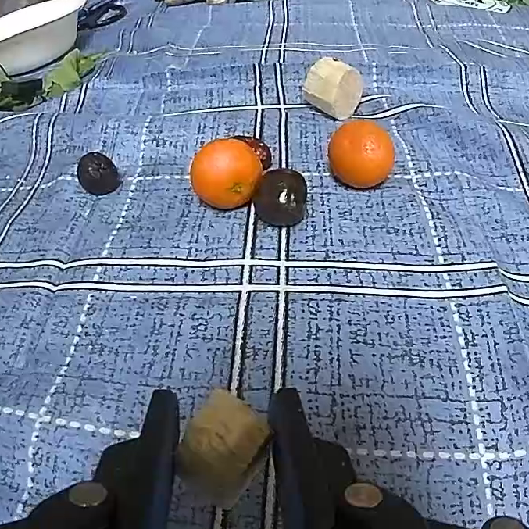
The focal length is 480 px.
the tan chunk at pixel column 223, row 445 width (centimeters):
2.0
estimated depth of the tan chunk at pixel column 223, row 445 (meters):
0.099
